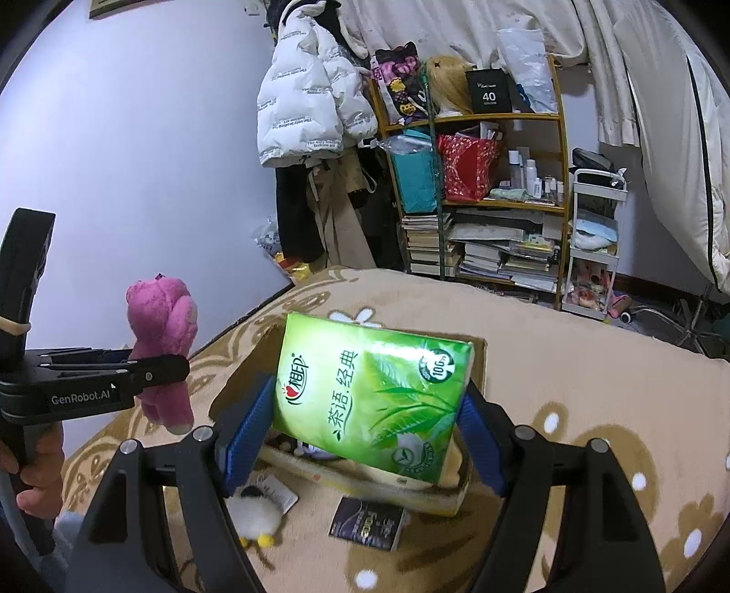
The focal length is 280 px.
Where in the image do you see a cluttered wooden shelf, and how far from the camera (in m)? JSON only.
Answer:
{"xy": [492, 197], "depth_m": 0.925}

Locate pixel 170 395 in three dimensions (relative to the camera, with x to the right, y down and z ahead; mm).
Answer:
(-132, 63, 152)

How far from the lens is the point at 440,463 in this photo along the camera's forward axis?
0.279 feet

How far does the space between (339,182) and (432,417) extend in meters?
1.173

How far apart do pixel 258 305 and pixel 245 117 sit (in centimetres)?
97.4

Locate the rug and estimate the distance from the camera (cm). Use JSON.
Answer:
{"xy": [593, 388], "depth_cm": 25.8}

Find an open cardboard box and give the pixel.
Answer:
(480, 360)

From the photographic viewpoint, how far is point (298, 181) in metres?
1.060

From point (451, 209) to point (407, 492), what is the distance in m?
1.084

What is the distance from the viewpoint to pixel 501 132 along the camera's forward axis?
0.813 metres

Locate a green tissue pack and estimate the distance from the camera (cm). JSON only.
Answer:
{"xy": [370, 397], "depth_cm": 9.4}

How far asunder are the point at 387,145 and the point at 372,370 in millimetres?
1047

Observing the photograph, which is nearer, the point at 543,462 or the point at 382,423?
the point at 543,462

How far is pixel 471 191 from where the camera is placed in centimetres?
92.4

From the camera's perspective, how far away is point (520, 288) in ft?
3.381

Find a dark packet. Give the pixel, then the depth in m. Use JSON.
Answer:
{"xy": [370, 524], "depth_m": 0.200}

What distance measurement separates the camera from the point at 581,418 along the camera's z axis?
23.4cm

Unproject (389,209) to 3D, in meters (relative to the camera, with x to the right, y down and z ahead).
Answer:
(0.117, -0.421, 1.220)

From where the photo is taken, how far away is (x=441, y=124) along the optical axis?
86.0 centimetres

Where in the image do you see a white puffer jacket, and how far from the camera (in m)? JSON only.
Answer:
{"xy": [305, 110], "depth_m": 0.755}

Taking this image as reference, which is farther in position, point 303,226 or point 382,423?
point 303,226

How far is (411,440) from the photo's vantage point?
0.286 feet
